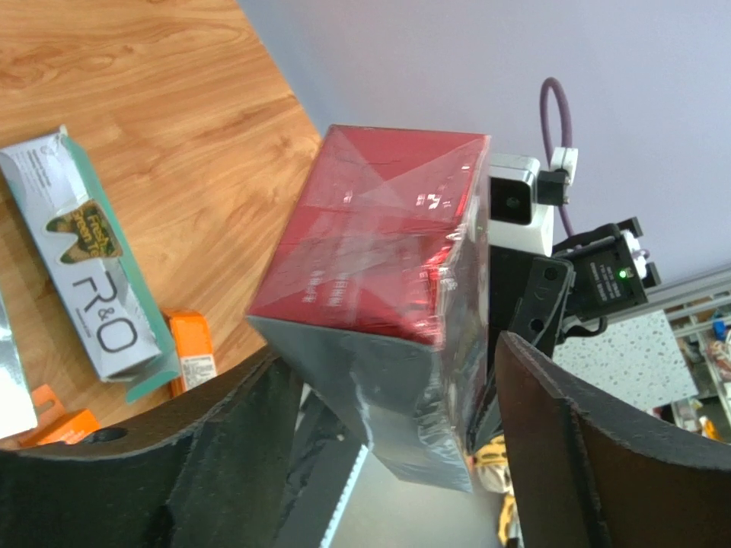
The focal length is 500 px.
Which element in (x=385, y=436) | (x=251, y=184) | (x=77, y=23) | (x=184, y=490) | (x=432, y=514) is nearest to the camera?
(x=184, y=490)

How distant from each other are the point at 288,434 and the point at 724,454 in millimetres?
93

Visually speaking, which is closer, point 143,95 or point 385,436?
point 385,436

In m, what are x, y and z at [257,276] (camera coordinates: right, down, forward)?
(-0.125, 0.003, 0.588)

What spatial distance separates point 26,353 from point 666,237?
2.781ft

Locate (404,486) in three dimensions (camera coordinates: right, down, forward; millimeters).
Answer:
(53, 285, 656)

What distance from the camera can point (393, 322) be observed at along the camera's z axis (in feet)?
0.29

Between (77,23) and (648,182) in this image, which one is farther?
(648,182)

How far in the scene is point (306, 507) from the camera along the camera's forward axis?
514 millimetres

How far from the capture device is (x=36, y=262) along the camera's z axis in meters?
0.40

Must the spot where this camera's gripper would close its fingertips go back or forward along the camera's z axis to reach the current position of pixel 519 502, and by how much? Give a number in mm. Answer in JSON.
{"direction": "back", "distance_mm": 37}

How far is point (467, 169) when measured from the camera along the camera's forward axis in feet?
0.34

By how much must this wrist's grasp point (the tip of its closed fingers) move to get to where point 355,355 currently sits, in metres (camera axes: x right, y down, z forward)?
(-0.012, -0.004, -0.048)

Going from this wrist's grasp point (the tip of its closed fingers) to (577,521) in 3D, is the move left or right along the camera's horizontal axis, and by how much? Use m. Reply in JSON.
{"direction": "right", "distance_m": 0.023}

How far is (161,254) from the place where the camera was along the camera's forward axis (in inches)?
19.41

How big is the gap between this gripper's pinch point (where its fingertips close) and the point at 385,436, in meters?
0.03

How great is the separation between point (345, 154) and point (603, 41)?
0.70 m

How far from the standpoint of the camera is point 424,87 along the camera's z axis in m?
0.76

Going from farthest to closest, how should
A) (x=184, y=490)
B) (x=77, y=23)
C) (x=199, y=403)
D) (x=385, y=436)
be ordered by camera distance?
(x=77, y=23) > (x=385, y=436) > (x=199, y=403) > (x=184, y=490)

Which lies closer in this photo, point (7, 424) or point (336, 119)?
point (7, 424)

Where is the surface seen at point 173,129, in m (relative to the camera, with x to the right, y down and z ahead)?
(-0.211, -0.160, 0.562)

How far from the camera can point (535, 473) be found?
0.321 ft

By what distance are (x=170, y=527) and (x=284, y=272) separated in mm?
50

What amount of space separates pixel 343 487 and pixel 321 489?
0.03 metres

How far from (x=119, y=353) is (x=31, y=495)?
381 mm

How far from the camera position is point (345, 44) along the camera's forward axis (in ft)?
2.50

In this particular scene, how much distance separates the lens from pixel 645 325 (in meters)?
2.15
